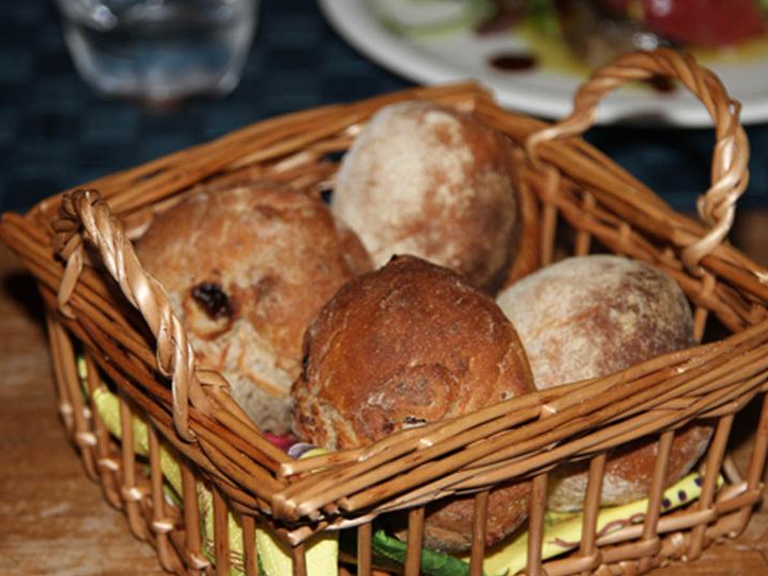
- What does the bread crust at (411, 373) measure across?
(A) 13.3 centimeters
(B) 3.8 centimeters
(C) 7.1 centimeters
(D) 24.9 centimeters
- C
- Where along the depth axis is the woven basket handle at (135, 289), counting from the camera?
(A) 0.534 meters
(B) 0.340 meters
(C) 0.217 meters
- A
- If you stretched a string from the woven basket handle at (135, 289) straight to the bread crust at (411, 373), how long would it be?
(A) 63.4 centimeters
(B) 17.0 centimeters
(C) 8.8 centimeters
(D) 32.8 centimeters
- C
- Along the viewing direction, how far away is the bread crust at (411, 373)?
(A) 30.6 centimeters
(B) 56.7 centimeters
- B
